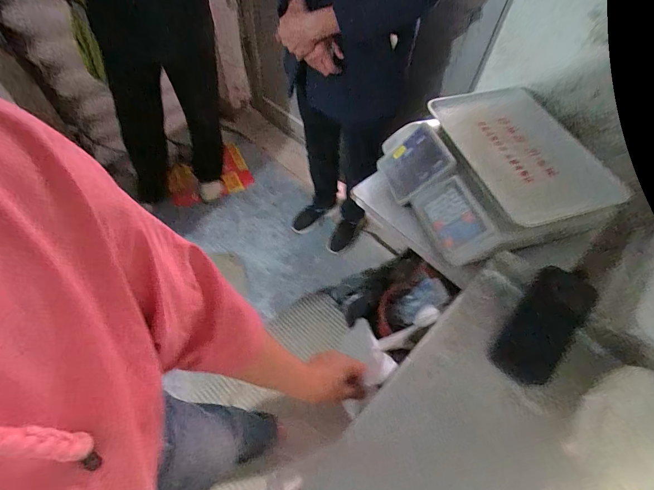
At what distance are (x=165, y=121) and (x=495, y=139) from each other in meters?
1.62

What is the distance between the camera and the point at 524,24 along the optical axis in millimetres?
725

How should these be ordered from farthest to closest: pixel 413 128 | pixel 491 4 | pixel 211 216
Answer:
pixel 211 216, pixel 491 4, pixel 413 128

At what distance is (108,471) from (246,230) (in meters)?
1.39

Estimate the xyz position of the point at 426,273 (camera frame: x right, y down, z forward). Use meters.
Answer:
(0.334, 0.095, 1.145)

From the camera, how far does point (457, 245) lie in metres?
0.58

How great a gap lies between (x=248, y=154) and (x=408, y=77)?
104.9cm

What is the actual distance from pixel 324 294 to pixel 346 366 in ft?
2.75

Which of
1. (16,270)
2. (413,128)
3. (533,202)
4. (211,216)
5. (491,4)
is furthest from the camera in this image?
(211,216)

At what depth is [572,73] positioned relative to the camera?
695 mm

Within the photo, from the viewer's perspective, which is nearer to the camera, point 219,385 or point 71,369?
point 71,369

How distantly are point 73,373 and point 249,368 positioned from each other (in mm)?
260

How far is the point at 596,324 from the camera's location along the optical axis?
0.50m

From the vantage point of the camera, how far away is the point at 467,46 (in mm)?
931

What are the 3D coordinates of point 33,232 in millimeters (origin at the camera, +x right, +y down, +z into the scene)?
(-136, -6, 157)

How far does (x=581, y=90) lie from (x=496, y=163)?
294mm

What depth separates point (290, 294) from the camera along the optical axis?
1392mm

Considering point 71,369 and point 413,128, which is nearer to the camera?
point 71,369

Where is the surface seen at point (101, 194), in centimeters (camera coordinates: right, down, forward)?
(-13.0, -2.9, 19.6)

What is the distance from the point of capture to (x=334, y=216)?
1527 millimetres

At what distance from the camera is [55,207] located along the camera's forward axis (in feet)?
0.55

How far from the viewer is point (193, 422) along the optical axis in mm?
625
